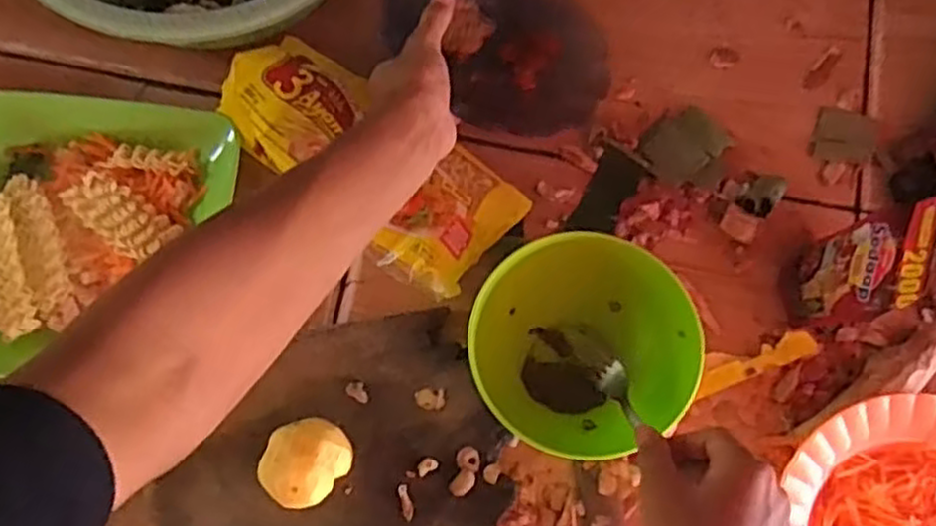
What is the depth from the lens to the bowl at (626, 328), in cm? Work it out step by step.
Edge pixels: (466, 344), (705, 344)
Real size across the line of sight ≈ 17.0 cm
Size in the image = 705 - 466 = 239 px
Focal length ≈ 730 px
Depth = focal length * real size / size in the image = 730 * 17.0 / 239 = 51.9 cm
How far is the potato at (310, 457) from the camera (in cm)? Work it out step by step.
Edge pixels: (257, 463), (353, 463)
Real size across the line of sight ≈ 6.6 cm
Size in the image = 353 - 257 = 96 px
Depth = focal length * real size / size in the image = 730 * 6.6 / 96 = 50.2 cm
